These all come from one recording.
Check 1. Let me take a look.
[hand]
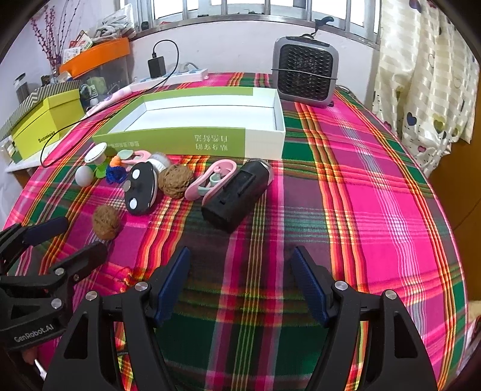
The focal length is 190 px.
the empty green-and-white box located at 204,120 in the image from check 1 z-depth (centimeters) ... 24.3
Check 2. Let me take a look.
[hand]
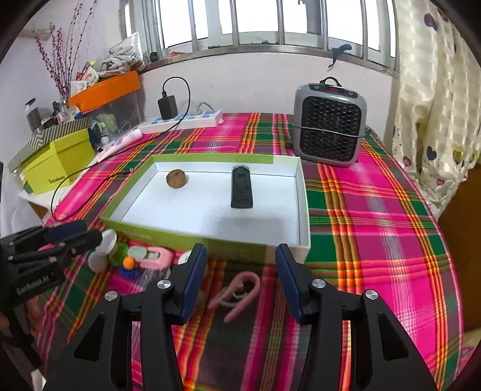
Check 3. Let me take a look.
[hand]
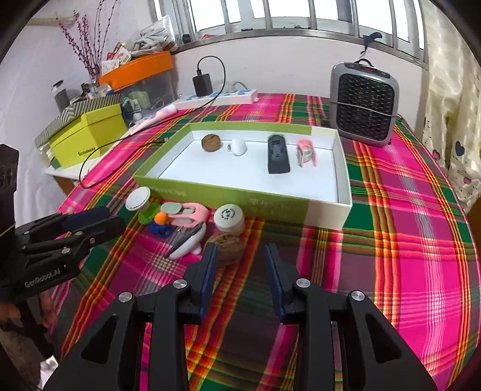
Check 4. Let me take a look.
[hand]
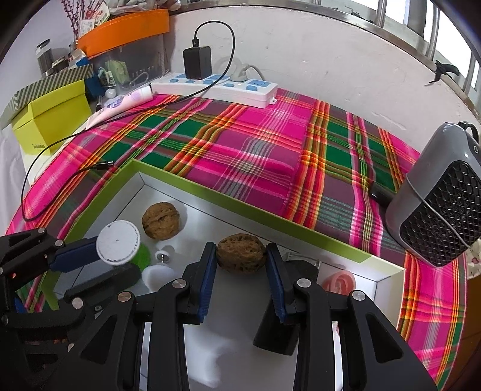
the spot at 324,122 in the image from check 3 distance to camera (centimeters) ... 30.1
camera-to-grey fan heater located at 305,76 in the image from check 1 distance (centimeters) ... 24.6
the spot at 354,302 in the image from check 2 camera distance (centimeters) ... 6.4
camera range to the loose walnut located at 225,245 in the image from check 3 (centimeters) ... 13.6
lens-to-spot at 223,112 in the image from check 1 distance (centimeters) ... 25.8
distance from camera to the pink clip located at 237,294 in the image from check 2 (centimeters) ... 14.6
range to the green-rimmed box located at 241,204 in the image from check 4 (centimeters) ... 11.7
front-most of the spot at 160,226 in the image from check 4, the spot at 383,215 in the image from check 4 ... spot at 160,226 in the image from check 4
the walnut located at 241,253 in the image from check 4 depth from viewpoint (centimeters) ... 10.3
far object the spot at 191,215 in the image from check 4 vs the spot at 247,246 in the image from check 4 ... spot at 191,215 in the image from check 4
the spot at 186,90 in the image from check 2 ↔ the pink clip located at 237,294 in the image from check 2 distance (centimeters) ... 63.0
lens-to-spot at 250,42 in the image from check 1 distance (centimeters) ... 43.5
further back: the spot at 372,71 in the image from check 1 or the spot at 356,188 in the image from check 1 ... spot at 372,71 in the image from check 1
